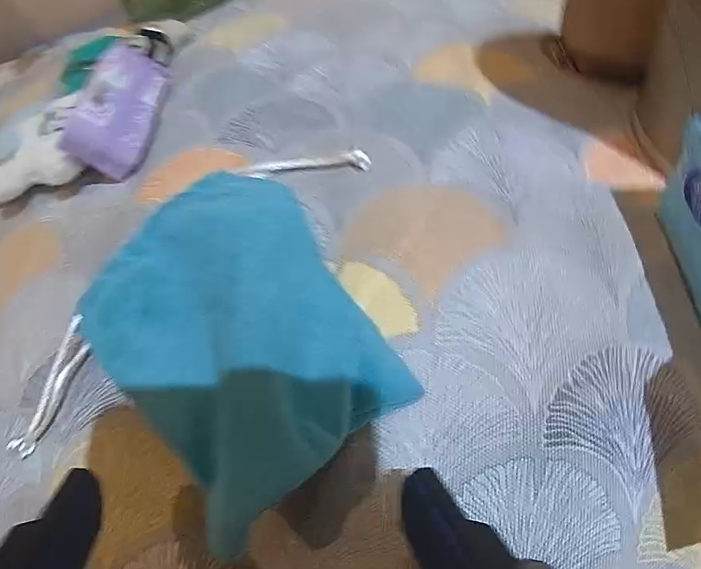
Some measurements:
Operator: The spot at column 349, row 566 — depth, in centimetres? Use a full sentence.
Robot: The spot at column 349, row 566 sits 11.8 cm from the camera.
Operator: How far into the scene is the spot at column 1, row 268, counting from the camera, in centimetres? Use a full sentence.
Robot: The camera is separated from the spot at column 1, row 268 by 20.3 cm.
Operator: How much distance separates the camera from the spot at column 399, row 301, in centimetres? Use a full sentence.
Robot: In camera coordinates, the spot at column 399, row 301 has a depth of 15.9 cm.
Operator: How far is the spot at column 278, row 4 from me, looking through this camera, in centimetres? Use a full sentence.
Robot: From where the picture was taken, the spot at column 278, row 4 is about 28.4 cm away.
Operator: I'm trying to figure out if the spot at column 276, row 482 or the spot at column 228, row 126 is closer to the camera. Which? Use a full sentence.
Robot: In the depth comparison of the spot at column 276, row 482 and the spot at column 228, row 126, the closer one is the spot at column 276, row 482.
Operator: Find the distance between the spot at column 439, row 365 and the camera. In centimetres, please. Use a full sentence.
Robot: The range from the camera to the spot at column 439, row 365 is 14.5 cm.
